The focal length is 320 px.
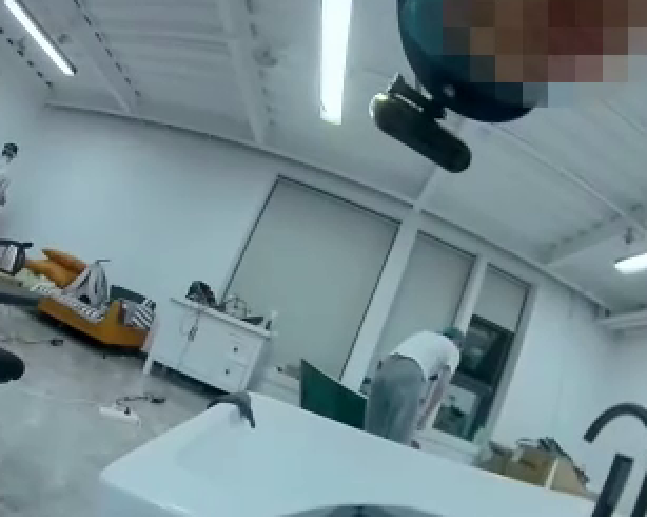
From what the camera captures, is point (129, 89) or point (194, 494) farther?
point (129, 89)

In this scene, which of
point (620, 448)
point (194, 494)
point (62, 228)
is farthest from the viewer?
point (62, 228)

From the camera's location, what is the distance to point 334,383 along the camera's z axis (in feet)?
7.493

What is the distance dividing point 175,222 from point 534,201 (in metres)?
3.704

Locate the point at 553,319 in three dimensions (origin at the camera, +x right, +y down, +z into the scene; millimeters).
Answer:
(2730, 595, 3187)

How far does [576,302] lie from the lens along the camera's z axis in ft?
10.708

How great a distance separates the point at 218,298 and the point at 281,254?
2.700 ft

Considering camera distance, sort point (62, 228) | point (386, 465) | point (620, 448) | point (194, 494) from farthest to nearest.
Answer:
point (62, 228) → point (620, 448) → point (386, 465) → point (194, 494)

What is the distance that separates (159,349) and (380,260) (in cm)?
240.8

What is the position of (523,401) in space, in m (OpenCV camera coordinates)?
(2.259, 1.503, 2.877)

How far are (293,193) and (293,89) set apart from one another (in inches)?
45.57

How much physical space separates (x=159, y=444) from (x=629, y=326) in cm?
459.7

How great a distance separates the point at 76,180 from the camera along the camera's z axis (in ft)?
11.957

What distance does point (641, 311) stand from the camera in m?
2.563

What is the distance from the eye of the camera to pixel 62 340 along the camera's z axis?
2.305 metres

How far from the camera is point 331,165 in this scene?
3.467 m

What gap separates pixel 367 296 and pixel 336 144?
1.635m

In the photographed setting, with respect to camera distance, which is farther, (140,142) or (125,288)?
(140,142)

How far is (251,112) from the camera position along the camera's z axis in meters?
3.059

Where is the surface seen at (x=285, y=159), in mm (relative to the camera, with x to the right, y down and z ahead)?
(-439, -1159, 3770)

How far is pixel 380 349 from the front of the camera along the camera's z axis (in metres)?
3.196

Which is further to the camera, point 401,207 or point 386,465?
point 401,207

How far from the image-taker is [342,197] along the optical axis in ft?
12.042
